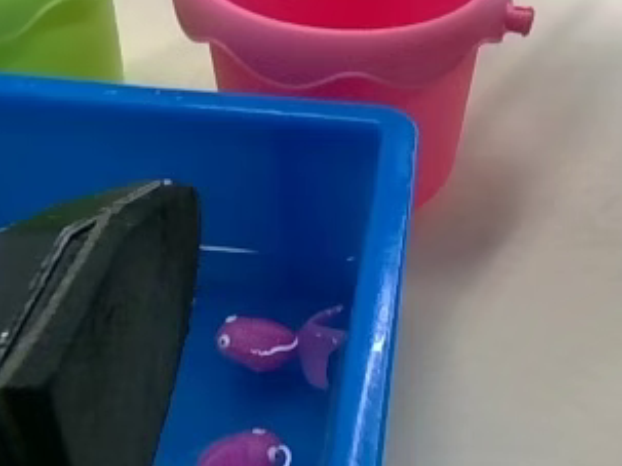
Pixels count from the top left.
Need depth of point (464, 356) from the camera. Tell me briefly. -> Point (464, 356) is at a depth of 0.266 m.
Point (436, 173) is how far from the camera? Use a full sentence. -> The distance from the camera to point (436, 173) comes out to 0.297 m.
Taking 0.092 m as the threshold, is point (58, 276) beyond it from the camera? -> nope
Point (540, 411) and point (563, 249): which is further from the camera? Use a full sentence. -> Between point (540, 411) and point (563, 249), the one lying at greater depth is point (563, 249).
